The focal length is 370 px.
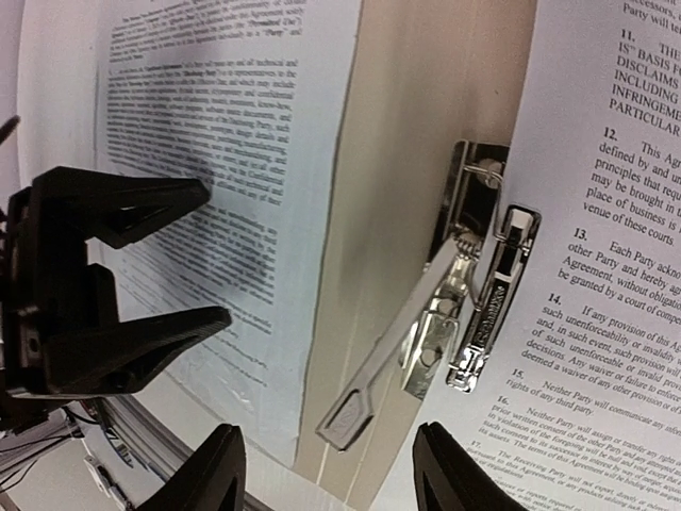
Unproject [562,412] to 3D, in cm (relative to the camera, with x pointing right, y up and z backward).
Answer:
(8.3, -5.7, -10.7)

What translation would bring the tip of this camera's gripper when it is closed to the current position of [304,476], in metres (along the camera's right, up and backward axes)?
(-0.017, -0.084, -0.105)

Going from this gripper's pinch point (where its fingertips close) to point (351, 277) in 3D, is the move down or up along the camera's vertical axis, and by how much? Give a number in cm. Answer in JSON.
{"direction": "up", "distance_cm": 4.4}

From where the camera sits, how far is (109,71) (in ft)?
0.66

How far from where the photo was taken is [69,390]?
0.11 meters

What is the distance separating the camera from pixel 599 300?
93 millimetres

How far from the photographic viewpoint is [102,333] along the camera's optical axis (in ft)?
0.39

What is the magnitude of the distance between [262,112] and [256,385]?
0.14m

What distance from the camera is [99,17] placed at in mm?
197

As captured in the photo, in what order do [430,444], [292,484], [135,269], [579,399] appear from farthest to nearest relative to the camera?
[135,269] → [292,484] → [579,399] → [430,444]

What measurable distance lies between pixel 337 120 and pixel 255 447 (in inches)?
8.08

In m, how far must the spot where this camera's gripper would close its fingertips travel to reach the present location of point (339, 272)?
0.07

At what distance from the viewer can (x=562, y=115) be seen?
0.283 ft

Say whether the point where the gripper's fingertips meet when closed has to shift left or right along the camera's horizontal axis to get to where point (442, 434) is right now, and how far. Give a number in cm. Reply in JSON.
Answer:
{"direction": "right", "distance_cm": 2.8}

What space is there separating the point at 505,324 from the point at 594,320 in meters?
0.03

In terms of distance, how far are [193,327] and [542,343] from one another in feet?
0.43

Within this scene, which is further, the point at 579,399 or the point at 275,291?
the point at 275,291

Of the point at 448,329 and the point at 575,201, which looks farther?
the point at 448,329

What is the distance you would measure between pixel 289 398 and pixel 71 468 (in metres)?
0.85

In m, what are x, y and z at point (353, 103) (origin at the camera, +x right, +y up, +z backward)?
(0.007, 0.053, -0.120)

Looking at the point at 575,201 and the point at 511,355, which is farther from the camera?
the point at 511,355

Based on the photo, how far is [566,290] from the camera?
0.10m

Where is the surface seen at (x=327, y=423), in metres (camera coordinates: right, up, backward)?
(-0.002, -0.044, -0.090)

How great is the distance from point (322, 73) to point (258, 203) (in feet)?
0.20

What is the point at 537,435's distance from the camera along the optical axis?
0.11 meters

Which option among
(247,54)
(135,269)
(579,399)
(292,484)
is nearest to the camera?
(579,399)

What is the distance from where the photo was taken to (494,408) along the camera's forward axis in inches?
4.78
